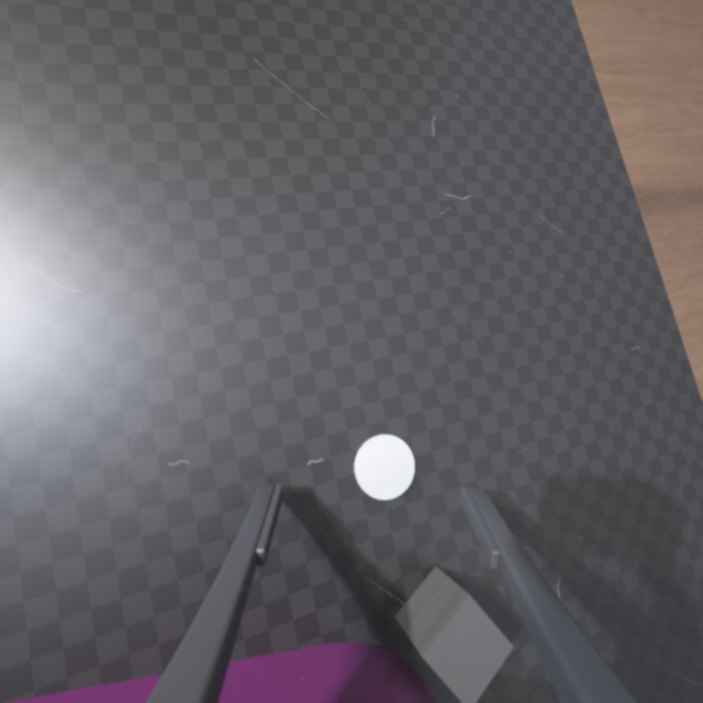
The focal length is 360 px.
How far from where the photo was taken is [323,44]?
17.6 cm

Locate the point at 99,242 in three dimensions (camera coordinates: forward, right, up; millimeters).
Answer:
(137, -95, 41)

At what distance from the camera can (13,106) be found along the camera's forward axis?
0.137 meters

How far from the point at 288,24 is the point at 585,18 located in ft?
5.521

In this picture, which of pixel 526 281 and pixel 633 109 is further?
pixel 633 109

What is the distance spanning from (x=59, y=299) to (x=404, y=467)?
0.145 m

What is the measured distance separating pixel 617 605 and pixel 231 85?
11.54 inches

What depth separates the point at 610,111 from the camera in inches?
47.40

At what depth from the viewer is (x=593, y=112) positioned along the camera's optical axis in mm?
217

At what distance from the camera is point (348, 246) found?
162 millimetres

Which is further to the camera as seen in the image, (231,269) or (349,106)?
(349,106)

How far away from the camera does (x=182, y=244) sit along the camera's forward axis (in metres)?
0.145

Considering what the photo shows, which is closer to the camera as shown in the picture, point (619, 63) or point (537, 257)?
point (537, 257)

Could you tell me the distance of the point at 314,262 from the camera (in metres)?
0.157

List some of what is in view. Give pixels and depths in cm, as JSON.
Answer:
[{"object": "coin", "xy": [384, 467], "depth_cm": 14.8}, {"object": "block", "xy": [453, 635], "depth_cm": 12.2}]

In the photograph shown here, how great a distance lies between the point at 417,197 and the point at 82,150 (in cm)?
14.1

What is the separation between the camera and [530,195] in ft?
0.637

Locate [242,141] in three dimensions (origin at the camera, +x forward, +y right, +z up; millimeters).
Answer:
(158, -47, 91)
